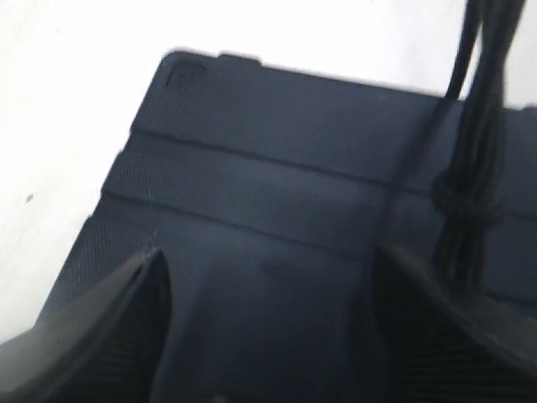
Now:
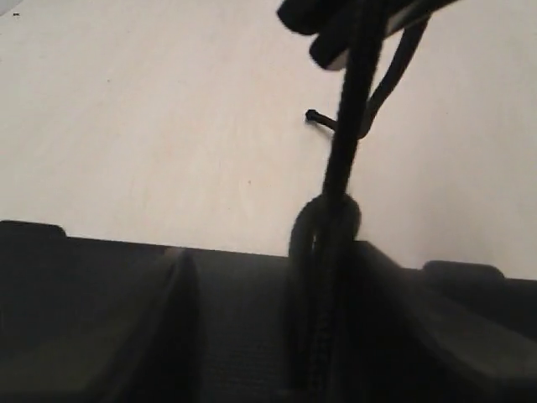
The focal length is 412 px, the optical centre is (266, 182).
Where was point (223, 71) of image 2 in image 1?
out of view
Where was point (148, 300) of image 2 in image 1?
on the gripper
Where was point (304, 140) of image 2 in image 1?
out of view
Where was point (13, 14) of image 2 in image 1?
out of view
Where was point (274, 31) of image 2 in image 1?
out of view
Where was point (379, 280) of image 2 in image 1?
on the gripper
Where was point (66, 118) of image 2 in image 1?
out of view
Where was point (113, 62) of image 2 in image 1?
out of view
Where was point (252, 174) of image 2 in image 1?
out of view
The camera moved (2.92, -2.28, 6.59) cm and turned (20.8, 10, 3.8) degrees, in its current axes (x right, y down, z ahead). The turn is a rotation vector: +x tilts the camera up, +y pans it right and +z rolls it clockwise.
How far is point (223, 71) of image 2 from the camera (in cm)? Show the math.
Same point in image 1: out of view, so can't triangulate
Depth: about 40.9 cm
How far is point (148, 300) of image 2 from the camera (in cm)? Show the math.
Same point in image 1: it moves with the camera, so can't triangulate
Depth: about 9.5 cm
